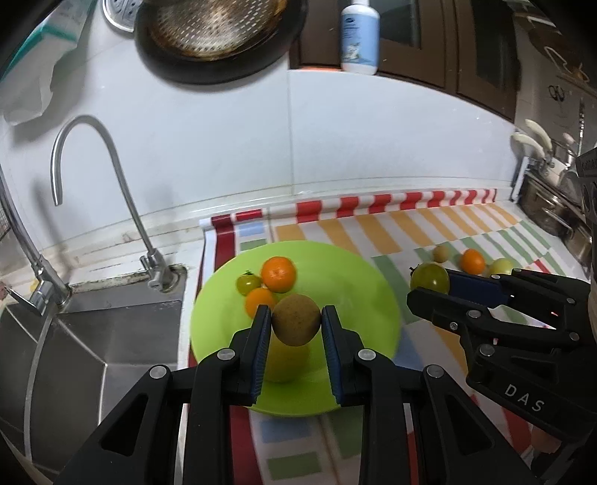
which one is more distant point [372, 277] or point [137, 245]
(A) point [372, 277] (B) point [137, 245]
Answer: (B) point [137, 245]
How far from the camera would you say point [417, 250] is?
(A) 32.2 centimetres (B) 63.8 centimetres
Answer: (A) 32.2 centimetres
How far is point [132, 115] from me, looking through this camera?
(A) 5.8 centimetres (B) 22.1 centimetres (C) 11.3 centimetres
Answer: (B) 22.1 centimetres
